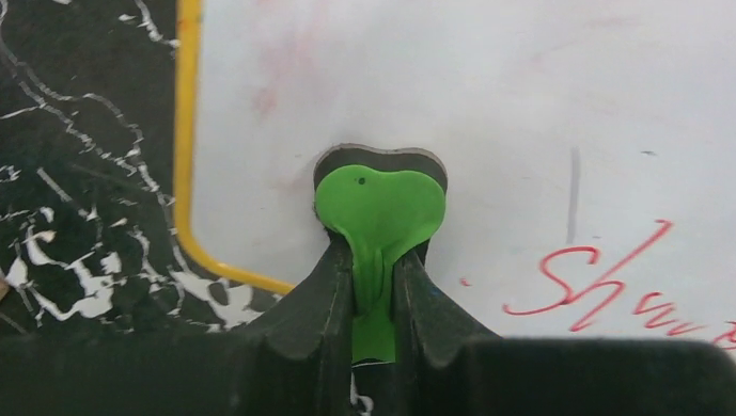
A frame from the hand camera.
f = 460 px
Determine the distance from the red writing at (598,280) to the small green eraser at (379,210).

8.9 centimeters

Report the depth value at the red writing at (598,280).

16.0 centimeters

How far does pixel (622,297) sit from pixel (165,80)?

18.9 centimeters

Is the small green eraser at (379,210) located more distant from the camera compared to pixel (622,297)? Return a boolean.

False

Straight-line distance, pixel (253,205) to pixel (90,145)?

7.0 centimeters

